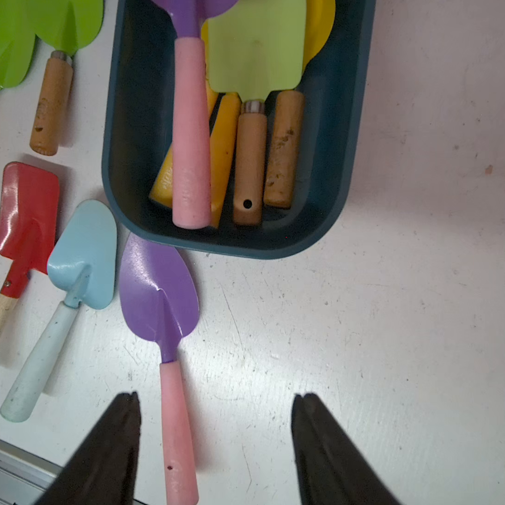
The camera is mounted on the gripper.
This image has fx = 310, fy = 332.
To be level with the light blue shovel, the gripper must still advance 18.4 cm.
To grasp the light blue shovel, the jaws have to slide left.
